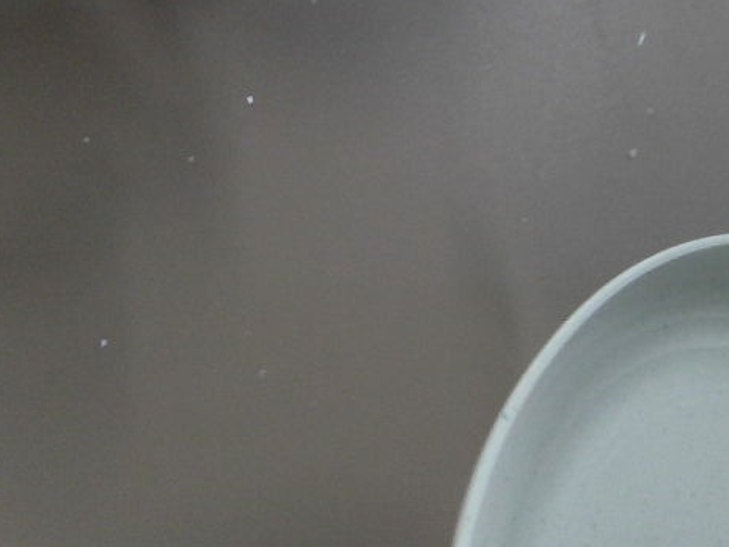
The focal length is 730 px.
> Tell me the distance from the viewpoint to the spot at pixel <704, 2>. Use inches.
15.3 inches
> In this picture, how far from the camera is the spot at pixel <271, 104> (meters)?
0.319 meters
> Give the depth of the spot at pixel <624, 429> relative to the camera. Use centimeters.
20.0 centimeters
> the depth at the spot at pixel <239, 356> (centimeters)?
29.8 centimeters
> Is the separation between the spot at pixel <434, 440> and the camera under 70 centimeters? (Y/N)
Y
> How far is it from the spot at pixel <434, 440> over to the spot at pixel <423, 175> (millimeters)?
118 millimeters
